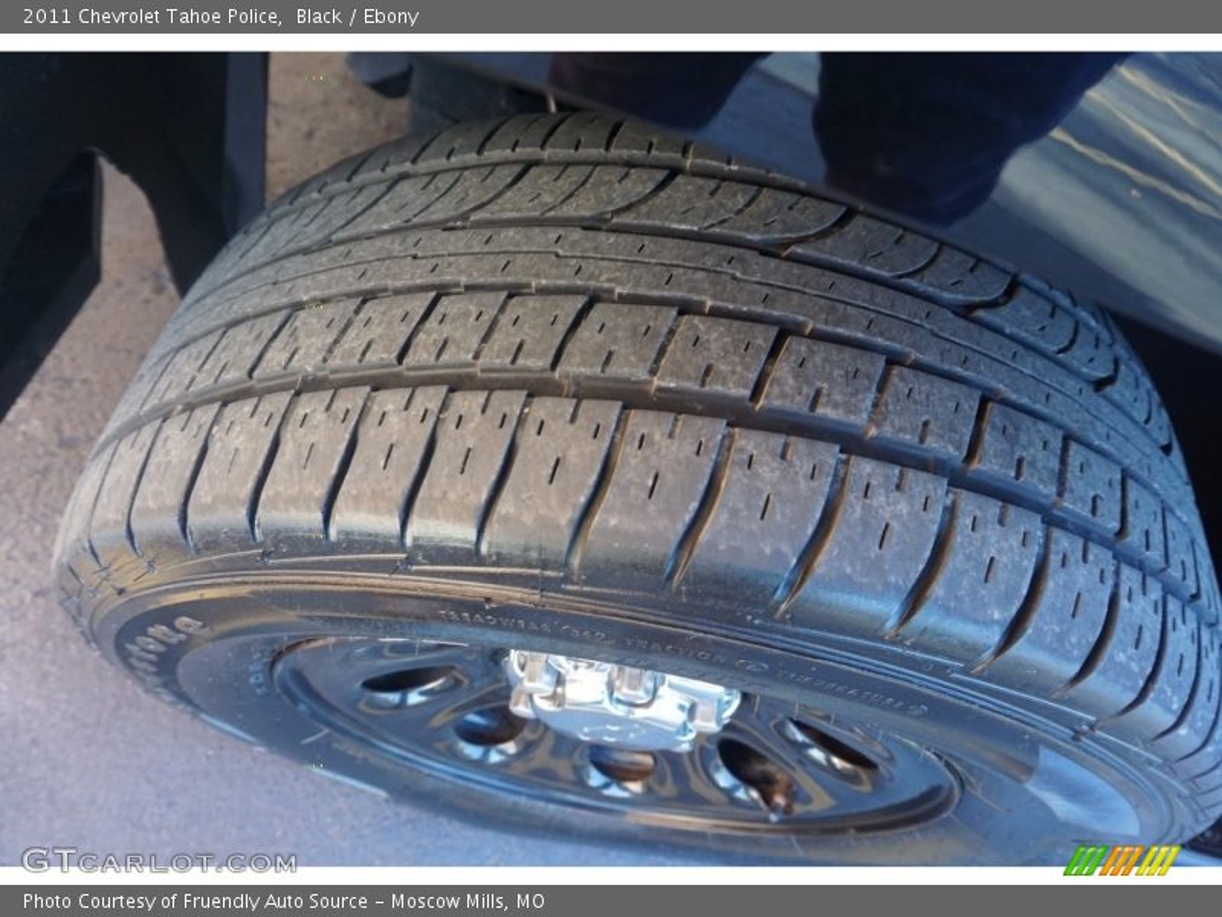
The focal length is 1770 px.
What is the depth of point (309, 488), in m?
0.94
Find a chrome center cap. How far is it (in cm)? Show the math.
Position in the image: (614, 702)
Endpoints: (510, 683), (724, 720)
Span in pixels = sqrt((724 - 510)^2 + (720 - 683)^2) = 217 px
True span: about 13.9 cm
Distance from the camera = focal length * true span / span in pixels = 1770 * 13.9 / 217 = 113.4 cm
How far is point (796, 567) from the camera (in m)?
0.91
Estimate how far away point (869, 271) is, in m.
0.96
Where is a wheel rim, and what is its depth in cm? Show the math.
Position in the image: (602, 778)
Endpoints: (278, 686), (950, 803)
Span in pixels = sqrt((950 - 278)^2 + (803 - 686)^2) = 682 px
True span: about 46.4 cm
Distance from the camera = focal length * true span / span in pixels = 1770 * 46.4 / 682 = 120.4 cm
